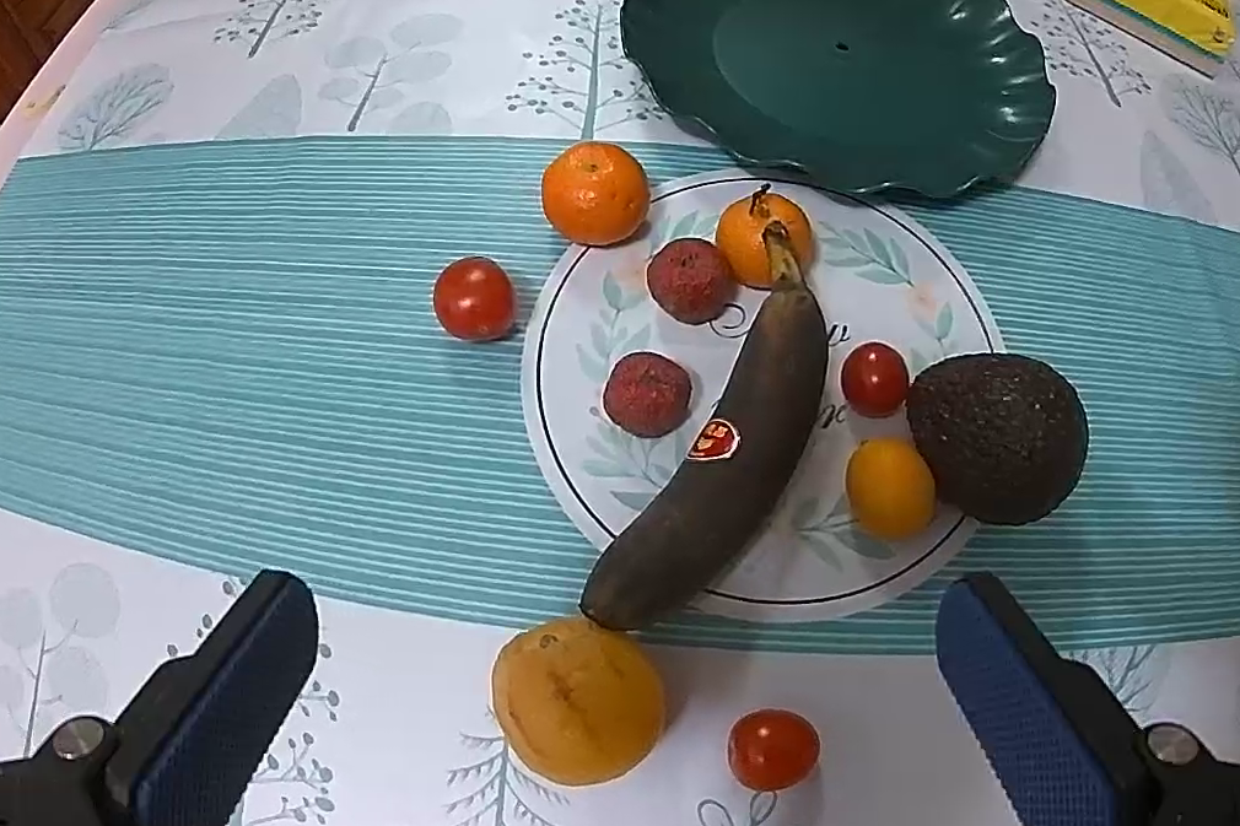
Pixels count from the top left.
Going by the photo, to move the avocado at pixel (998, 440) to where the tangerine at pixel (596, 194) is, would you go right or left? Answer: Left.
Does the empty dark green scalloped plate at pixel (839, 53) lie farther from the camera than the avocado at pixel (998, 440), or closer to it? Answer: Farther.
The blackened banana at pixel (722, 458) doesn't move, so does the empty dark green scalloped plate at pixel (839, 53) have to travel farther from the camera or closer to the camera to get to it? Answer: Closer.
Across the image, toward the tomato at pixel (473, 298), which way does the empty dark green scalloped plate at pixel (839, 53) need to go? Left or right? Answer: Left.
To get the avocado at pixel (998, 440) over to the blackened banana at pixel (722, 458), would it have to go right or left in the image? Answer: Left.
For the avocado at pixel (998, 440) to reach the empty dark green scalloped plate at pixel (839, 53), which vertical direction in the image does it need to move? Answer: Up.
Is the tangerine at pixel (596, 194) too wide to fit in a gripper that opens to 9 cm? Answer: No.
